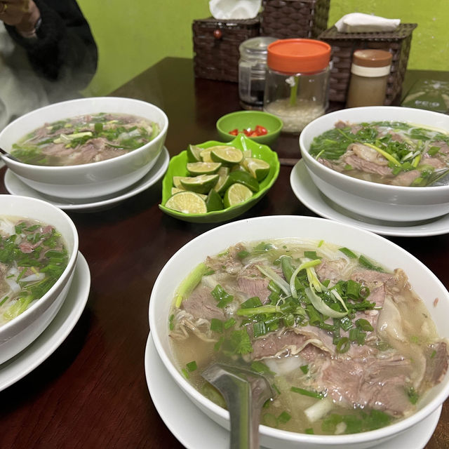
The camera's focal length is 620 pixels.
Please work out how wide the glass condiment shaker at (297,81) is. Answer in centimetres. No need to be exact. Just the number. Answer: 9
Grasp planning: width of the tissue box at (367,41) in centimetres? No need to be exact. Just the number. Answer: 12
The length of the small white dish at (94,205) is what in centimetres? No need to be exact. Just the number. Answer: 19
What is the direct line distance between the glass condiment shaker at (297,81) and the small white dish at (94,205) in centimetres? No need to be exact. Just the number. Answer: 37
Grasp planning: width of the bottle with brown cap at (368,78) in centimetres? No need to be exact. Just the number. Answer: 5
How long does the glass condiment shaker at (297,81) measure from end to end in centimetres? No need to be exact. Just the number. Answer: 14
Which has the larger depth value, the glass condiment shaker at (297,81) or the small white dish at (94,205)? Answer: glass condiment shaker
How long is the bottle with brown cap at (368,78) at its longest point in centimetres? No need to be exact. Just the number. Answer: 8
